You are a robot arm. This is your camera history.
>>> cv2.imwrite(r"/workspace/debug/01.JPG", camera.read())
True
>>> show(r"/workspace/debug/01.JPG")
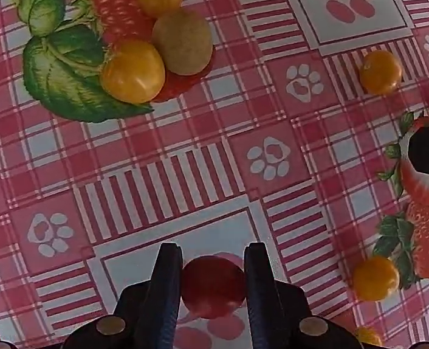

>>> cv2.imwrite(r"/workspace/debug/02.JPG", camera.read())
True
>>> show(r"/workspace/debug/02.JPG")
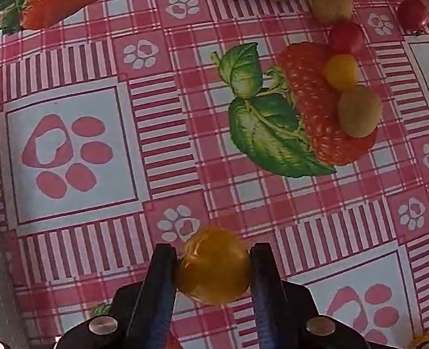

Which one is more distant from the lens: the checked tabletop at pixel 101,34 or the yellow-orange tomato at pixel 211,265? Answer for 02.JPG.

The checked tabletop

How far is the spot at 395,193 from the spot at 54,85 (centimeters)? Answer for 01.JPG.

16.4 cm

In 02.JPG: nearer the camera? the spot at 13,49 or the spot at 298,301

The spot at 298,301

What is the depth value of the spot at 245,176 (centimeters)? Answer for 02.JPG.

18.8 cm

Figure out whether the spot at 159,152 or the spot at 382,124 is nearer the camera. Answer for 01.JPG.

The spot at 159,152

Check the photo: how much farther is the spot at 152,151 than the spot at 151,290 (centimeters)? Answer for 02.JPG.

9.2 cm

